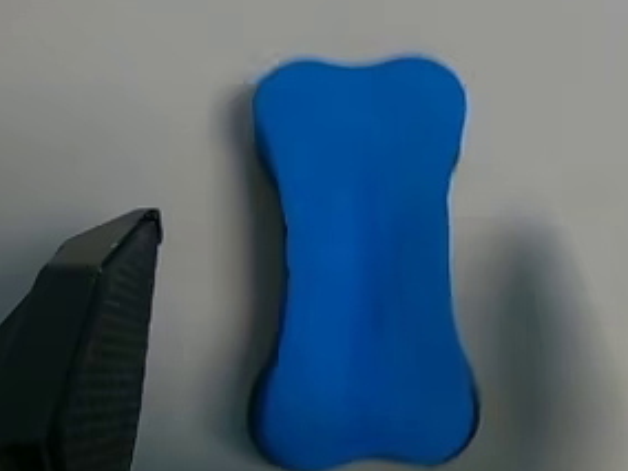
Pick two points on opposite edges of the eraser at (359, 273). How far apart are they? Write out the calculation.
Real size ~ 7.2 cm
Edge pixels: (352, 64), (366, 460)
Size in pixels = sqrt((366 - 352)**2 + (460 - 64)**2) = 396 px
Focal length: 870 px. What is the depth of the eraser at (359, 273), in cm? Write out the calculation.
Distance from the camera = focal length * real size / size in pixels = 870 * 7.2 / 396 = 15.8 cm
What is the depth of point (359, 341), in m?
0.154
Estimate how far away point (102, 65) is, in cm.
17.1
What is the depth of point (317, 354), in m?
0.152
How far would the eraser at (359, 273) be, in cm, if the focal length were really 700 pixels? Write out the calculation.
Distance from the camera = focal length * real size / size in pixels = 700 * 7.2 / 396 = 12.7 cm
